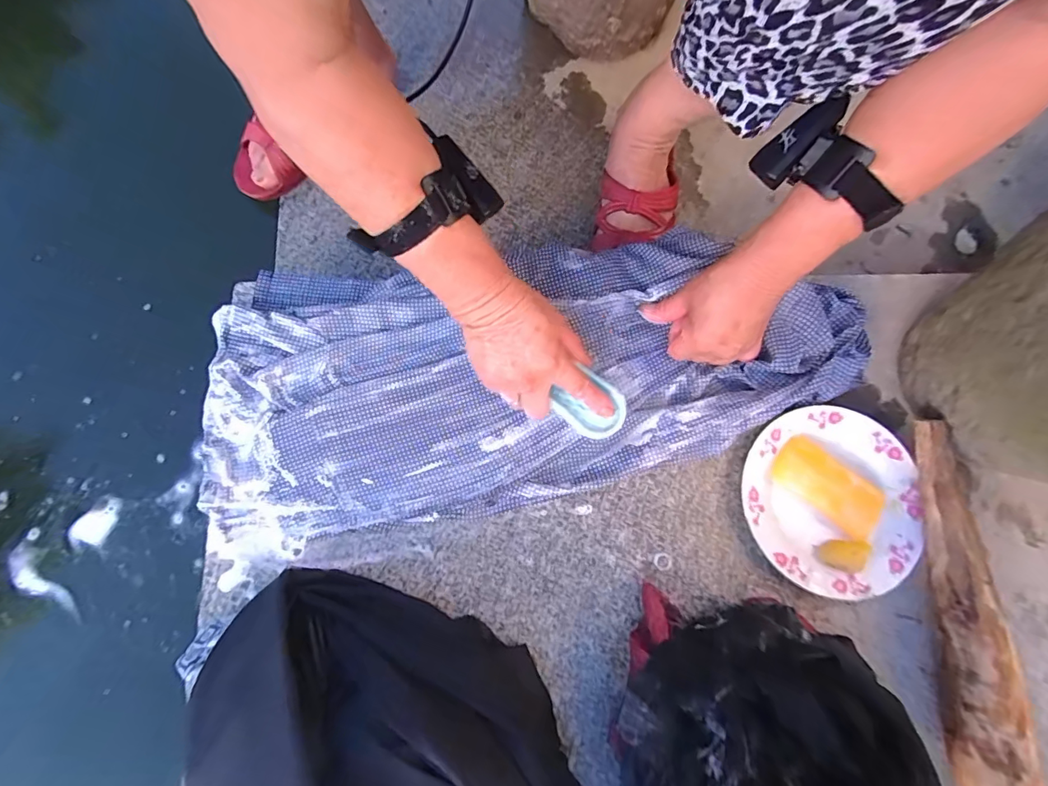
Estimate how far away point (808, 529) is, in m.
0.41
